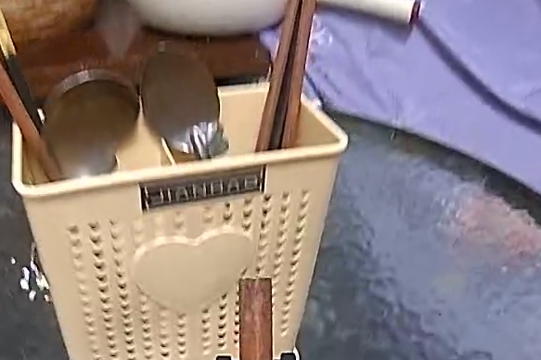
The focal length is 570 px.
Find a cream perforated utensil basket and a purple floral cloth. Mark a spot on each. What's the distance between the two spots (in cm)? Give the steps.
Cream perforated utensil basket: at (148, 250), depth ≈ 24.2 cm
Purple floral cloth: at (540, 37), depth ≈ 82.4 cm
Gap across the image ≈ 60.5 cm
Depth gap = 82.4 − 24.2 = 58.2 cm
Total distance = √(gap across the image² + depth gap²) = √(60.5² + 58.2²) = 83.9 cm
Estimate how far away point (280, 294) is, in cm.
29.5
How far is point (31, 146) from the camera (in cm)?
24.4
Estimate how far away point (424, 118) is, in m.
0.806
